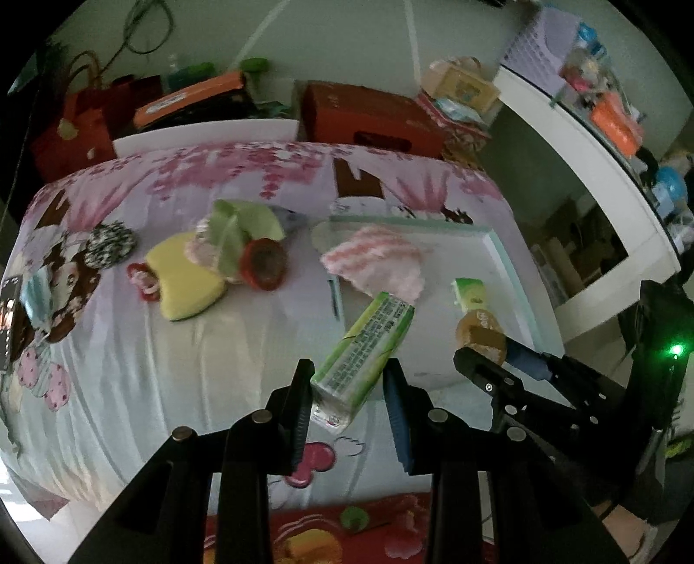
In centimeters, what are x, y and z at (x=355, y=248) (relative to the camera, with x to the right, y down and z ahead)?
(1.0, -5.5, 29.1)

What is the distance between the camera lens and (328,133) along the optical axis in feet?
1.65

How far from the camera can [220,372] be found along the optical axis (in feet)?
0.79

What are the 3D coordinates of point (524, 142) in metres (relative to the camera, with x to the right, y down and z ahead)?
(0.815, -0.713, 0.861)

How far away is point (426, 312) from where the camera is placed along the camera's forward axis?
330 millimetres

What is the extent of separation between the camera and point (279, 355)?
0.27 metres

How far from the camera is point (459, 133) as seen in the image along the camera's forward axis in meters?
0.60

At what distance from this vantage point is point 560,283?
541 millimetres

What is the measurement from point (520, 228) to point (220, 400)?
5.551ft

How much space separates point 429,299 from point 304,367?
265mm

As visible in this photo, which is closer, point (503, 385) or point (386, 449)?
point (503, 385)

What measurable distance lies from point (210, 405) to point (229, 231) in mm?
185

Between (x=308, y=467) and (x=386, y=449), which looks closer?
(x=308, y=467)

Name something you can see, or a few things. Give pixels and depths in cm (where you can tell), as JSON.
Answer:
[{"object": "green tissue pack", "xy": [362, 352], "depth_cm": 11.0}, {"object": "green cloth", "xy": [238, 221], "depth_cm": 27.7}, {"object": "yellow heart-shaped sponge", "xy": [187, 282], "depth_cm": 24.4}, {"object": "puff", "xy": [479, 332], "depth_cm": 17.4}, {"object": "leopard-print scrunchie", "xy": [110, 242]}]

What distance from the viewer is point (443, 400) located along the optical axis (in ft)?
0.93

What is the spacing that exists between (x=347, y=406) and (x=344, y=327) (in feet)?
0.61

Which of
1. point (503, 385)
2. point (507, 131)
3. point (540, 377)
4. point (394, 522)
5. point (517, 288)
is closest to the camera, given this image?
point (503, 385)

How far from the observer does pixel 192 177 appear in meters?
0.35
